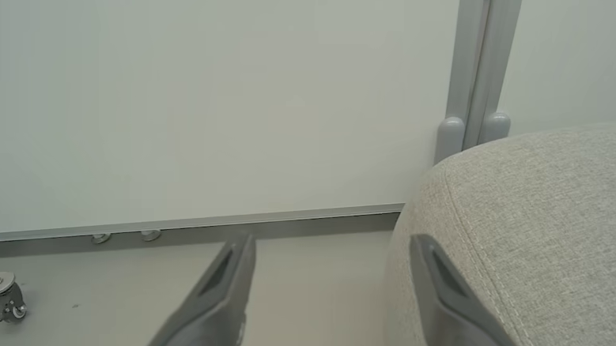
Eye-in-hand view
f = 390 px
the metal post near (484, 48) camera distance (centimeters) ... 57.6
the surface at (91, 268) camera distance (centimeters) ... 79.2
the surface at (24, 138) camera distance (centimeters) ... 66.7
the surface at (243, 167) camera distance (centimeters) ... 68.4
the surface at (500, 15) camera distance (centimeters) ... 55.4
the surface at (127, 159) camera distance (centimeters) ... 68.2
